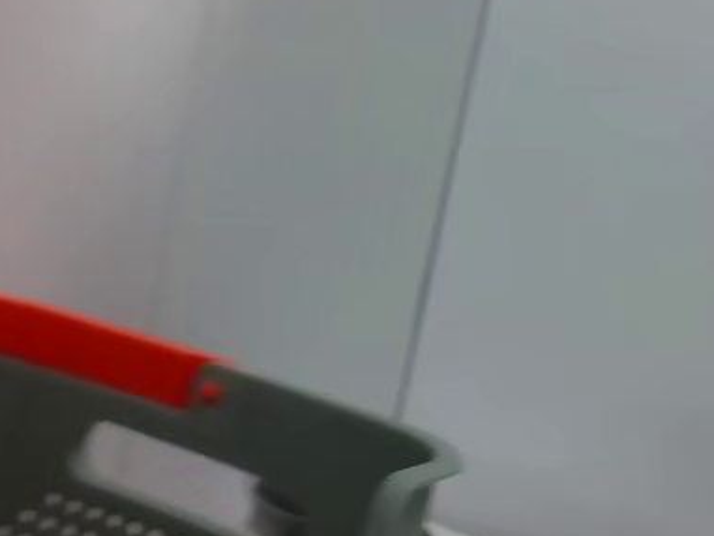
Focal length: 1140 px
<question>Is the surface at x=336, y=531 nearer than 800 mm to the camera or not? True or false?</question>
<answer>True</answer>
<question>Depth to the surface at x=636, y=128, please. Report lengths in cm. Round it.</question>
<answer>About 88 cm</answer>
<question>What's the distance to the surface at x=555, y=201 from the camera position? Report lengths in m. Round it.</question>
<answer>About 0.91 m</answer>
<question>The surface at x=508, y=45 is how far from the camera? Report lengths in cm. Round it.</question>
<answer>About 91 cm</answer>
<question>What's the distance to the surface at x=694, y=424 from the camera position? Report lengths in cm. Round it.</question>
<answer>About 88 cm</answer>
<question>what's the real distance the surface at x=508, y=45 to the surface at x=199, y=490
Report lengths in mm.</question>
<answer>About 439 mm</answer>
